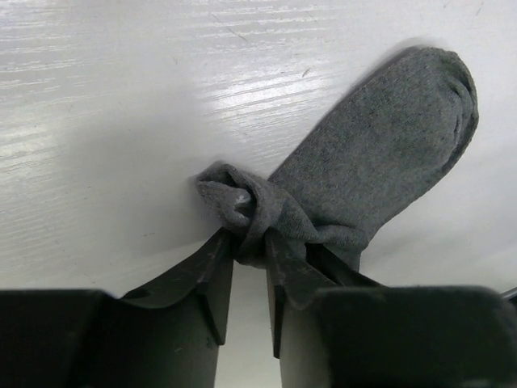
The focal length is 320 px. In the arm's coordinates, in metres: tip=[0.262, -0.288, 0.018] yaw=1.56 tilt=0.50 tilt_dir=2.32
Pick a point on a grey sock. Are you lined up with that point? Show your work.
Grey sock: pixel (393, 137)
Where the gripper would land: (248, 232)
Error right in the image ≈ 0.077 m
Error up in the image ≈ 0.037 m
Image right, in the arm's axes = (cos(yaw), sin(yaw)) = (cos(1.56), sin(1.56)) = (0.011, 1.000)
Image up, in the arm's axes = (-sin(yaw), cos(yaw)) = (-1.000, 0.011)
Move = error right · image right + error up · image up = 0.077 · (0.011, 1.000) + 0.037 · (-1.000, 0.011) = (-0.036, 0.077) m
New position = tip + move = (0.262, -0.288) + (-0.036, 0.077) = (0.226, -0.211) m
Length of the move = √((-0.036)² + 0.077²) = 0.085 m
Lined up (within 0.02 m)? 0.085 ≥ 0.02, so no
